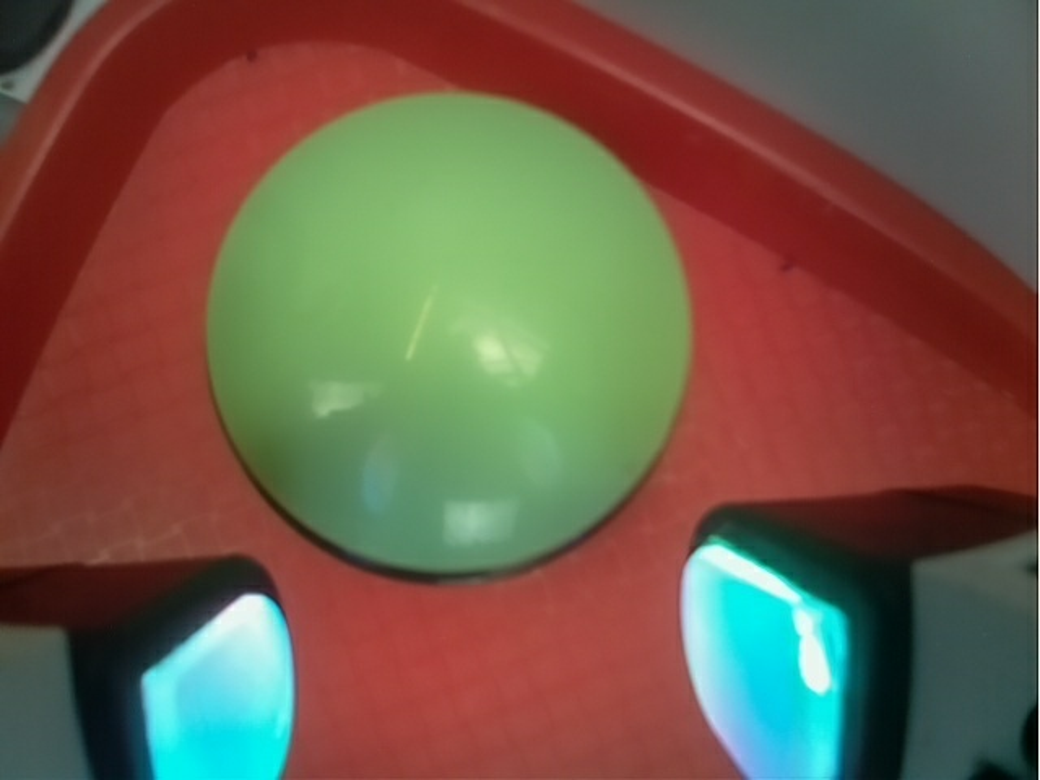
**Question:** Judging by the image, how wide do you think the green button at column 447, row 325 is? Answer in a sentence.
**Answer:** In reality, the green button at column 447, row 325 is 2.7 in wide.

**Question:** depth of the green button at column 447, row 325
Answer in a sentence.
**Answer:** The camera is separated from the green button at column 447, row 325 by 2.8 in.

